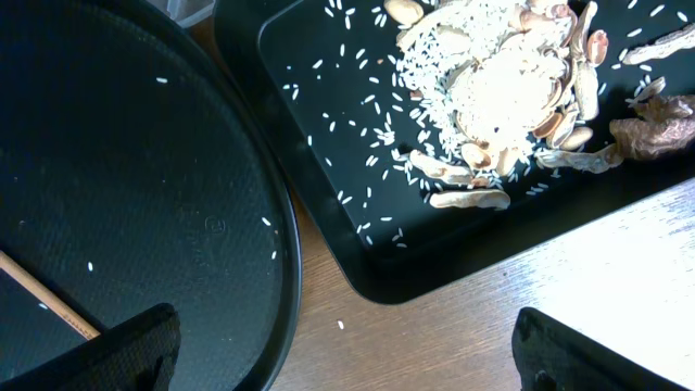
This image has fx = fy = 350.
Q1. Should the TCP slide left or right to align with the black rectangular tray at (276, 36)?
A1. Left.

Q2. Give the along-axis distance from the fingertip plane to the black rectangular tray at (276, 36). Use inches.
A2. 6.1 inches.

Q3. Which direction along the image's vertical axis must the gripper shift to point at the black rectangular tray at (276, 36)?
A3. Up.

